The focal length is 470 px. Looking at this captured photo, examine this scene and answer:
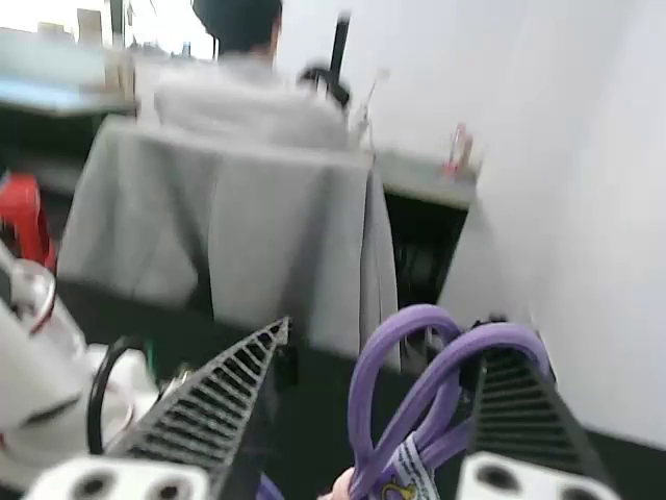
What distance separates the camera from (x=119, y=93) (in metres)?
2.692

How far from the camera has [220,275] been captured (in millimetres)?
831

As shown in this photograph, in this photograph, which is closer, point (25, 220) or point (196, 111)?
point (196, 111)

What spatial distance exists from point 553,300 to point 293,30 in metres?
1.646

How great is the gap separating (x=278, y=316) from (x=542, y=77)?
1.374 metres

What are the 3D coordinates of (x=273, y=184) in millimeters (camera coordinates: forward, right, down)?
(796, -92, -101)

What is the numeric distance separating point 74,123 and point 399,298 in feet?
6.533

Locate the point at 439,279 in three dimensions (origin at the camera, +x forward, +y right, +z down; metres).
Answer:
(2.007, 0.482, 0.150)

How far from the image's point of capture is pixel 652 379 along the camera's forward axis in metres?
0.857

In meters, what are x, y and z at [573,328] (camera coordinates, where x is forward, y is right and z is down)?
(1.244, 0.652, 0.222)

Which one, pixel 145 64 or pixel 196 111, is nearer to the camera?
pixel 196 111

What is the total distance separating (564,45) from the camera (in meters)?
1.618

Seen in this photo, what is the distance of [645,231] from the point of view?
3.381 ft

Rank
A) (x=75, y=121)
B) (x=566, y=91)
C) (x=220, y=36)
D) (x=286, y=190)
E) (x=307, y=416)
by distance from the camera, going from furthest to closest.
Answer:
(x=75, y=121), (x=566, y=91), (x=220, y=36), (x=286, y=190), (x=307, y=416)

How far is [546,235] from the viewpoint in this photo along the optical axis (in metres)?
1.685

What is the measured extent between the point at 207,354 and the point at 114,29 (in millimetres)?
2729

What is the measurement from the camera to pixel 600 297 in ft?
3.771

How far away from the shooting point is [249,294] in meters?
0.832

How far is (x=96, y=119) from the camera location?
2540 millimetres

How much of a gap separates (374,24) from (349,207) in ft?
5.213

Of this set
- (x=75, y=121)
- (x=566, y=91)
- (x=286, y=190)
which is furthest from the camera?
(x=75, y=121)

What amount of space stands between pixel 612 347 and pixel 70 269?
1.106 meters
